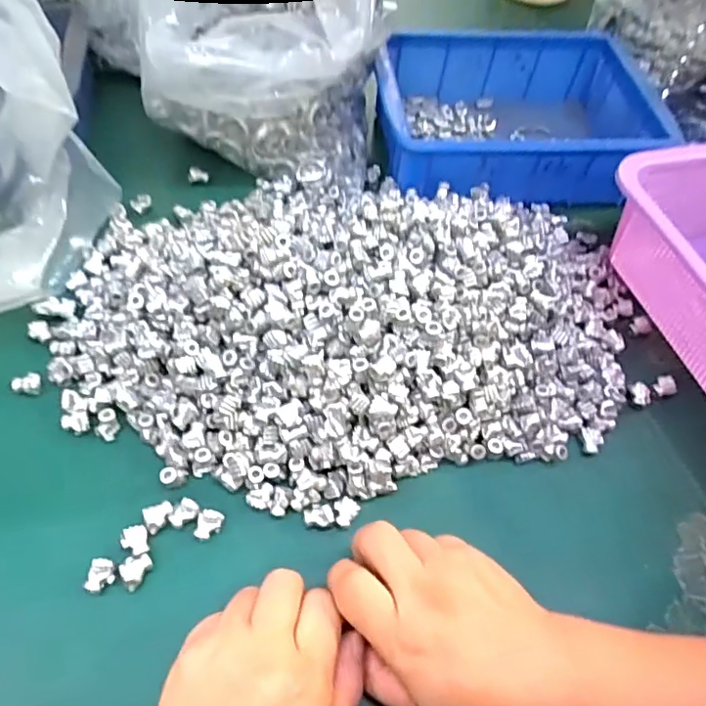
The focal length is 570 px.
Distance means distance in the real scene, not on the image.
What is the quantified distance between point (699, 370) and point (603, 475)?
0.103 meters

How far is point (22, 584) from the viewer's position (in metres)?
0.307

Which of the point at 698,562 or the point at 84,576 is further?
the point at 698,562

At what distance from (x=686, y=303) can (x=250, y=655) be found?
0.339 m

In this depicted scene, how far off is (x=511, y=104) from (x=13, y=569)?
588 millimetres

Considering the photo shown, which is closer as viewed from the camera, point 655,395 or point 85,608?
point 85,608

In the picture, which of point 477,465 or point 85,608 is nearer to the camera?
point 85,608

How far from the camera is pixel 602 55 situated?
544mm

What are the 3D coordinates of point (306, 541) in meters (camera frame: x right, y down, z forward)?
(-0.027, 0.111, 0.333)

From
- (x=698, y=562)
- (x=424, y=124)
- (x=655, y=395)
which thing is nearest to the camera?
(x=698, y=562)

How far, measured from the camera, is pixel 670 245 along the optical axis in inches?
14.52

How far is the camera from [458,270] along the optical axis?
1.215 feet

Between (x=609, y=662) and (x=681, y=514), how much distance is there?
0.471ft

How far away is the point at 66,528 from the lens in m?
0.325

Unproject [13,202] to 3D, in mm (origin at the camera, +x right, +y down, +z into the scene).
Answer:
(-265, -117, 438)

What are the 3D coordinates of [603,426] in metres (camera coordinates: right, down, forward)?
(0.170, 0.050, 0.385)

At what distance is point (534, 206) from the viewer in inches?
19.63

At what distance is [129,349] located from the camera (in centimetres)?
36.7

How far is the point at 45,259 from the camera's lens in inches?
16.64

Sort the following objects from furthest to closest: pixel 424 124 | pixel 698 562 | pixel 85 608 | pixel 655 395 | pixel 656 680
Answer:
pixel 424 124 → pixel 655 395 → pixel 698 562 → pixel 85 608 → pixel 656 680

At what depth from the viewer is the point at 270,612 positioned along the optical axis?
0.268 metres

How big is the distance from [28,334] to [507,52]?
0.492 meters

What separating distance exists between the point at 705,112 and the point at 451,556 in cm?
48.5
